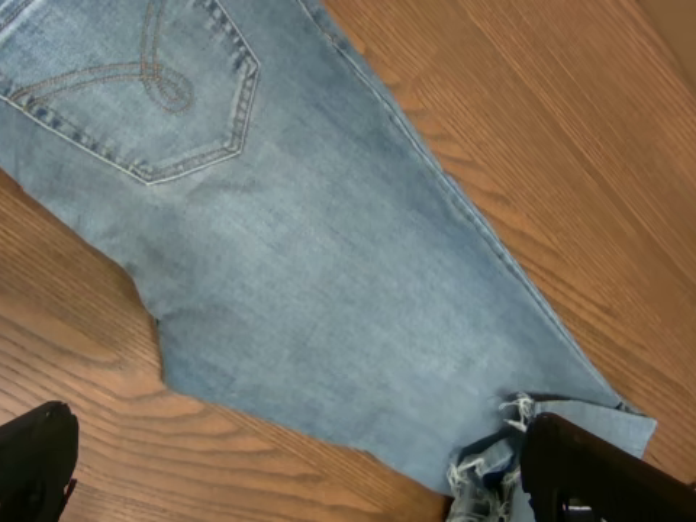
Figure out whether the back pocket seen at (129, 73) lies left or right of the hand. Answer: It's left for the back pocket seen at (129, 73).
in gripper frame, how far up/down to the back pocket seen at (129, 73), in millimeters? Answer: Shift 50 mm up.
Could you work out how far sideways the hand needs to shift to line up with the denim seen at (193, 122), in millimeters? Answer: About 73 mm left.
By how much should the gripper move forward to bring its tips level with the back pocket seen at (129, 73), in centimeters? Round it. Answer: Around 24 cm to go.
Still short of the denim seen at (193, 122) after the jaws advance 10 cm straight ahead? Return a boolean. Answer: True
